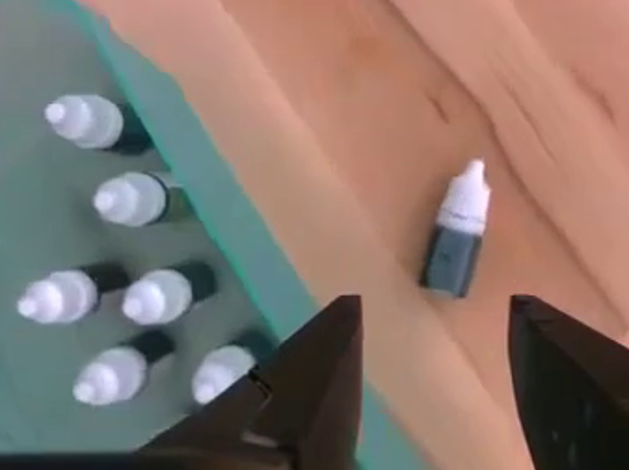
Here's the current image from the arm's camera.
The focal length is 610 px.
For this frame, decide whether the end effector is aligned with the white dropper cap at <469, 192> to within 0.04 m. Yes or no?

Yes.

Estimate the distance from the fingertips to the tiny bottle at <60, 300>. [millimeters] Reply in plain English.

The gap between the jaw tips and the tiny bottle at <60, 300> is about 148 mm.

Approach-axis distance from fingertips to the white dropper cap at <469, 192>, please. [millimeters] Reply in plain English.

Projected onto the approach axis, the distance from the fingertips to the white dropper cap at <469, 192> comes to 105 mm.

